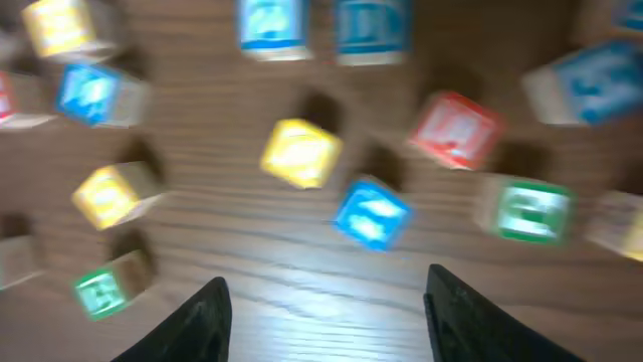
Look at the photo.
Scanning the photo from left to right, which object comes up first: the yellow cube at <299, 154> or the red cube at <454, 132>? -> the yellow cube
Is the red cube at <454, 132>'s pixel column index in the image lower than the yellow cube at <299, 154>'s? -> no
